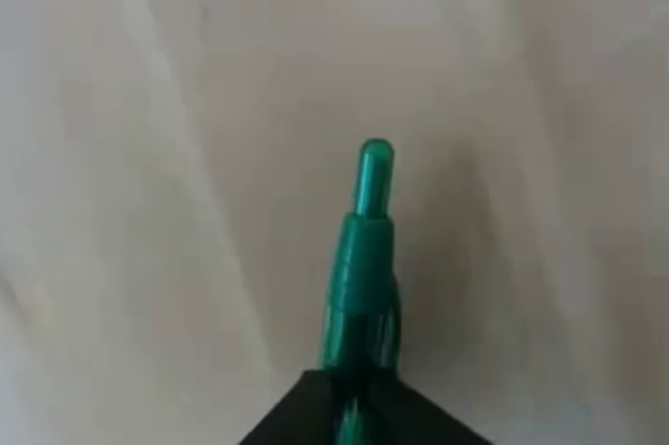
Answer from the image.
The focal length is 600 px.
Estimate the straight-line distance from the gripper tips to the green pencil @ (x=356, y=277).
The gap is 2.4 centimeters.

